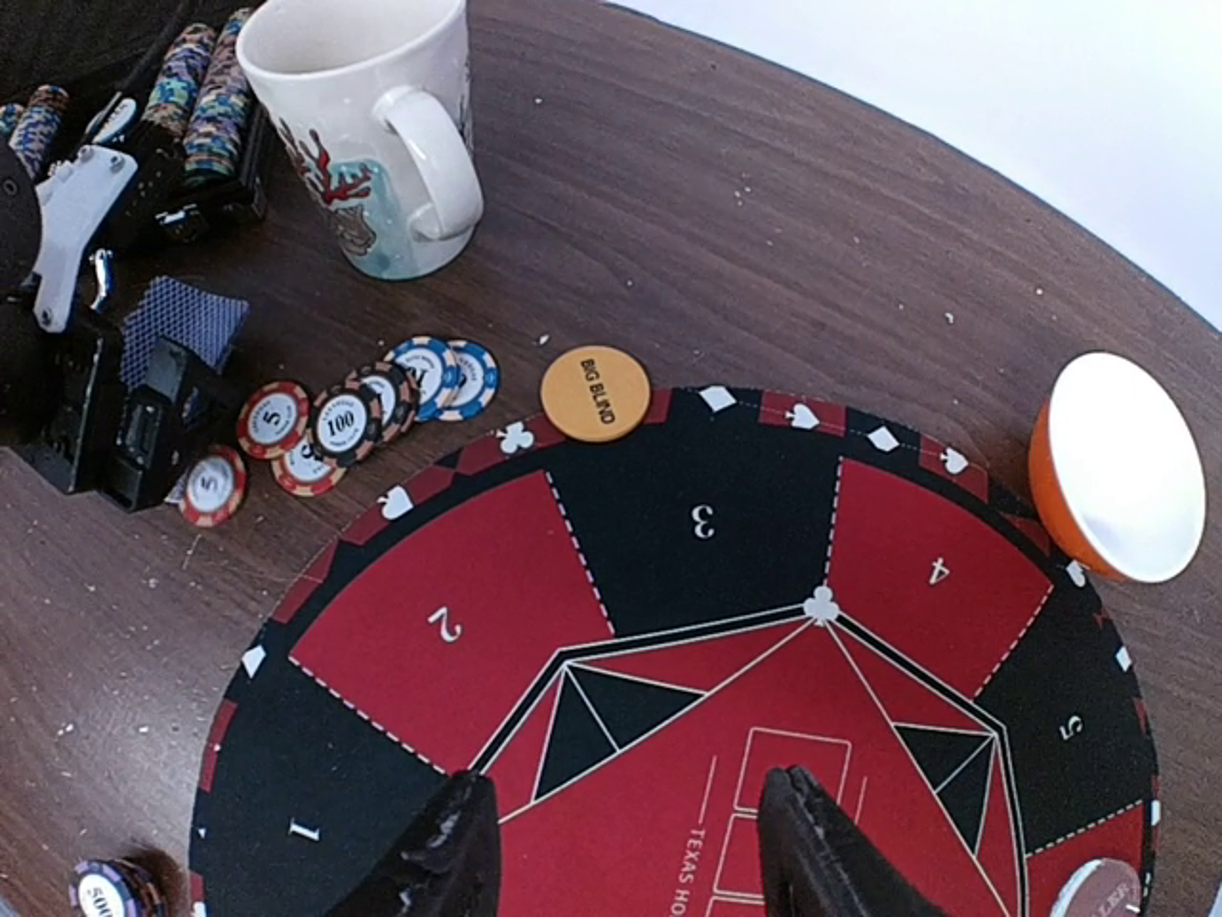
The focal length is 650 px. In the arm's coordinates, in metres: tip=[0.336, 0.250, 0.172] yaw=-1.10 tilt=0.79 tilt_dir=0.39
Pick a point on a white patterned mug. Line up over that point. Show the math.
White patterned mug: pixel (363, 81)
Spot straight below the gripper: (598, 742)
Gap right in the image ≈ -0.085 m
Gap up in the image ≈ 0.206 m
Image right, in the arm's axes = (cos(yaw), sin(yaw)) = (cos(-1.10), sin(-1.10)) = (0.454, -0.891)
Image up, in the arm's axes = (-sin(yaw), cos(yaw)) = (0.891, 0.454)
Move = gap right · image right + gap up · image up = -0.085 · (0.454, -0.891) + 0.206 · (0.891, 0.454) = (0.145, 0.169) m
New position = tip + move = (0.336, 0.250) + (0.145, 0.169) = (0.481, 0.419) m
Length of the move = √(0.145² + 0.169²) = 0.223 m
Lined up before moving (within 0.02 m)? 0.223 ≥ 0.02, so no
